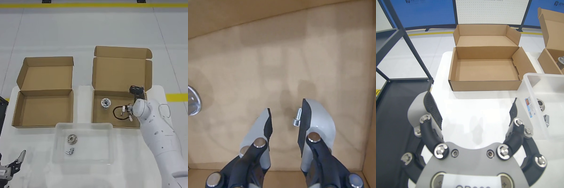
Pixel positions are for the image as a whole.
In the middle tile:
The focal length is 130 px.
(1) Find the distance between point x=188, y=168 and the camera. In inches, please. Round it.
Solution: About 9 in from the camera.
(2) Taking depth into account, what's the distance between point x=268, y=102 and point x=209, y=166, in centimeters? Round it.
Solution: ~17 cm
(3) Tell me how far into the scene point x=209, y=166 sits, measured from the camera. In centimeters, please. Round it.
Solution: Depth: 22 cm.
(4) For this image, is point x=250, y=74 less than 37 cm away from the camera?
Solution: yes
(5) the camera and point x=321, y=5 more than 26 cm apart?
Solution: no
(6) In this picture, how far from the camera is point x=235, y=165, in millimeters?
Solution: I'd say 71 mm.
